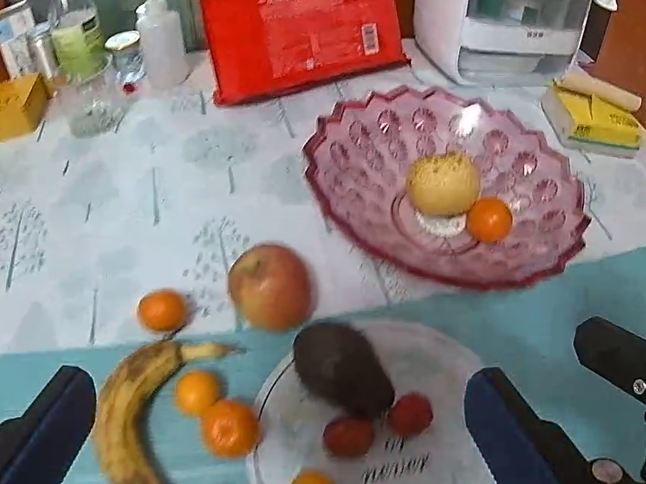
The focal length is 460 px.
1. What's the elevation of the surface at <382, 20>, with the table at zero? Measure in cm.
8.4 cm
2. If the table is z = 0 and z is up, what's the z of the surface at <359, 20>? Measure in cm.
8.9 cm
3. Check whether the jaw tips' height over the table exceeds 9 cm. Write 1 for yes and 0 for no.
1
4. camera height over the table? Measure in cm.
32.8 cm
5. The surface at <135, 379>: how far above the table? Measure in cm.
2.8 cm
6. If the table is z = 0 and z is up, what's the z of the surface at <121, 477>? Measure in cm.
2.7 cm
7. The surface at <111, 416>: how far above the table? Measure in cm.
3.1 cm
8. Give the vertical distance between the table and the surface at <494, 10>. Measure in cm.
13.0 cm
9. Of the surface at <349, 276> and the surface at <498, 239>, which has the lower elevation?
the surface at <349, 276>
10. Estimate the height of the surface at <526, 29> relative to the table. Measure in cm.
11.2 cm
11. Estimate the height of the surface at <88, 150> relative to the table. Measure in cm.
0.0 cm
